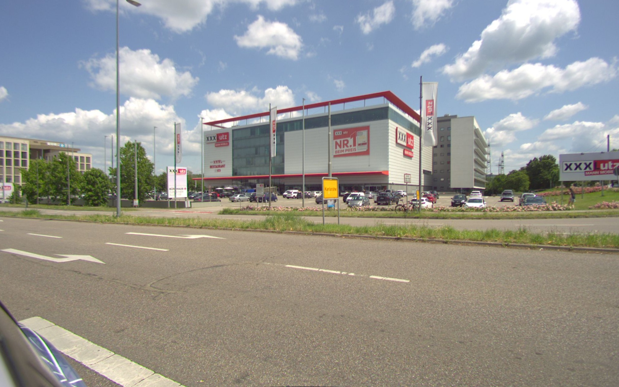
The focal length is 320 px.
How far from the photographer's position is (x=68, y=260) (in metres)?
7.23

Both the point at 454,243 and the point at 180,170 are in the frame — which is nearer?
the point at 454,243

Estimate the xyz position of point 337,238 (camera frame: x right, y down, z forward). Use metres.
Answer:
(0.94, 1.26, 9.12)

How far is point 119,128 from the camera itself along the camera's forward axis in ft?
58.3

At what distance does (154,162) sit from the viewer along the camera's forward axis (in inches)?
2271

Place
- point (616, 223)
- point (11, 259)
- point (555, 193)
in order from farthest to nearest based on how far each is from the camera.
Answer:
point (555, 193)
point (616, 223)
point (11, 259)

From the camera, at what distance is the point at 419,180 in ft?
85.3

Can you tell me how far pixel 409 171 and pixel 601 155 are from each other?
1827 inches

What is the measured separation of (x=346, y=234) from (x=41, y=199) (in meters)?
90.4

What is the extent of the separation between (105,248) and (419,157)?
75.8 ft

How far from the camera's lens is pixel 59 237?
11.7 metres

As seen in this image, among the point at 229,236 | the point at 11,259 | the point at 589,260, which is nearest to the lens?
the point at 589,260

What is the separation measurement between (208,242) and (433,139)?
2178cm

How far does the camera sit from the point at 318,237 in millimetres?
9397

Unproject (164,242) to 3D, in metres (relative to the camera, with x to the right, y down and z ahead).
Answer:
(-4.12, 1.43, 9.49)

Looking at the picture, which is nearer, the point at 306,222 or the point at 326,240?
the point at 326,240

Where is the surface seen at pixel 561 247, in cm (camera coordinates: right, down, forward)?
(533, 112, 667)

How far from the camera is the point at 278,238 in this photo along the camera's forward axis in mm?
9563

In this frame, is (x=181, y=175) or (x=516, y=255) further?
(x=181, y=175)

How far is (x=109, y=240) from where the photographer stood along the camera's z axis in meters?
10.3

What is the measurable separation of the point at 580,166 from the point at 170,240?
204 ft

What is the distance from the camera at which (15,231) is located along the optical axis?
571 inches

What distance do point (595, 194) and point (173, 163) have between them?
221 ft
